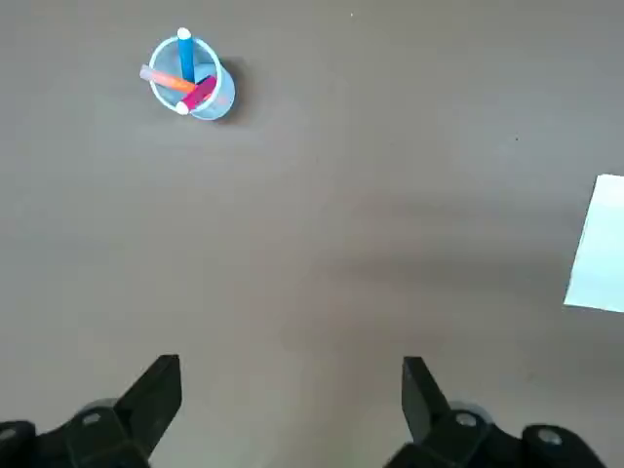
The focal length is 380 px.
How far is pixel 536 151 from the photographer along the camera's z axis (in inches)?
22.14

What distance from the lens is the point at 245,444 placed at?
655mm

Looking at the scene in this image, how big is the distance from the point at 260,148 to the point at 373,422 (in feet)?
1.606

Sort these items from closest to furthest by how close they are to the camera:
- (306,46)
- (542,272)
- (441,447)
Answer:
(441,447) < (306,46) < (542,272)

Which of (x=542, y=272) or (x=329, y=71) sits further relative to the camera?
(x=542, y=272)

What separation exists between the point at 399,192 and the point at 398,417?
1.248 feet

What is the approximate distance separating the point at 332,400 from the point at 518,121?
1.728 feet

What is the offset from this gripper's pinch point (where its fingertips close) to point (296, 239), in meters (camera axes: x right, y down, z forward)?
(-0.018, -0.051, 0.427)

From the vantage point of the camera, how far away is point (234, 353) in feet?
2.038

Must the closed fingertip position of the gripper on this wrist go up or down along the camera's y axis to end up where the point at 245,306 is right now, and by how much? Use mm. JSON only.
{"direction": "down", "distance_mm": 57}

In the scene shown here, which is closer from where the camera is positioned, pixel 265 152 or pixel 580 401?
pixel 265 152

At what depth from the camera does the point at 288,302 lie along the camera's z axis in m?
0.604

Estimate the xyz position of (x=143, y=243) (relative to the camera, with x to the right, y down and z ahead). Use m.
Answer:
(-0.265, 0.006, 0.587)

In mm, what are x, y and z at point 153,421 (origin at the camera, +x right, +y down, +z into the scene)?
(-51, 58, 119)

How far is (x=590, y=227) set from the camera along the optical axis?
57.9 centimetres

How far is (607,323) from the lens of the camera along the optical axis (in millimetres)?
605

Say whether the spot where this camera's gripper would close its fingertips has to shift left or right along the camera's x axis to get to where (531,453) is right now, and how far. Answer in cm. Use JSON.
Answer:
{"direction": "right", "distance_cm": 5.8}

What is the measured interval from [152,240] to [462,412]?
57.0 cm

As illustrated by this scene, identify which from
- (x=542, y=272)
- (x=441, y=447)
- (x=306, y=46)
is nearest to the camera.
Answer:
(x=441, y=447)

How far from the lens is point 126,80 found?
54.3 centimetres

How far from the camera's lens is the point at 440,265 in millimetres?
592

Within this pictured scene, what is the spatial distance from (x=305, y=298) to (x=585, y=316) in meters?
0.452

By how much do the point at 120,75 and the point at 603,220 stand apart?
75.5 cm

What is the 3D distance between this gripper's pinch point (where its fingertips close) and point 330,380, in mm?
508

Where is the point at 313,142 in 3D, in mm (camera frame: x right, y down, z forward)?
(0, -142, 555)

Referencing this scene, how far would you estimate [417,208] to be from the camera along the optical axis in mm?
576

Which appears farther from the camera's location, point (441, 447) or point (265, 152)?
point (265, 152)
